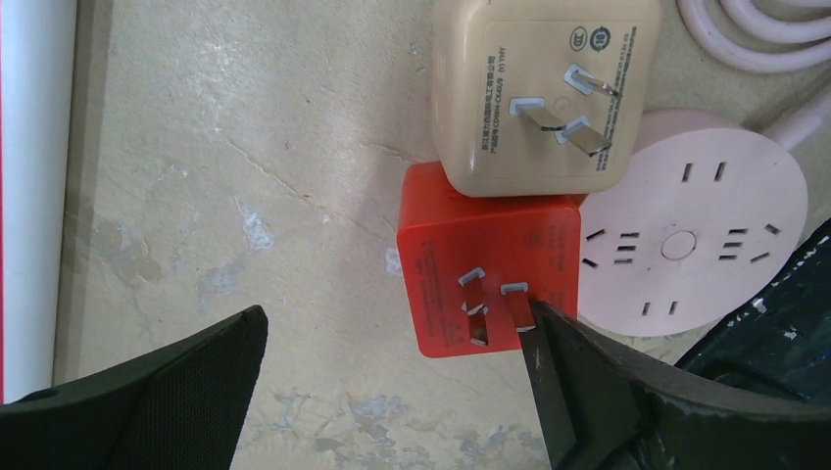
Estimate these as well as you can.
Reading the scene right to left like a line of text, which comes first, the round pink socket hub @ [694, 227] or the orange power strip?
the round pink socket hub
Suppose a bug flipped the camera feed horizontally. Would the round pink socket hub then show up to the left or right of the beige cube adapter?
left
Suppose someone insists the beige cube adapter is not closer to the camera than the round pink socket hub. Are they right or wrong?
wrong
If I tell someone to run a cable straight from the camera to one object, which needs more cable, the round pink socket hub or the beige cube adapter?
the round pink socket hub
